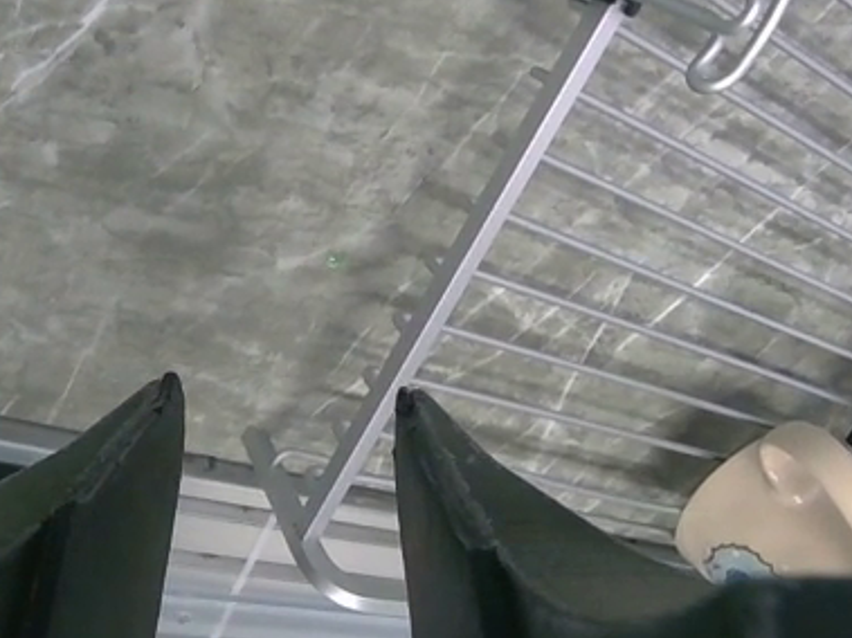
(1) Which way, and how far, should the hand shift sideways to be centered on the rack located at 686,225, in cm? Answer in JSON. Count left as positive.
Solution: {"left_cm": -16.8}
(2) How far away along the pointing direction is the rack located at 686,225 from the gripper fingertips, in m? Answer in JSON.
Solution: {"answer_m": 0.199}
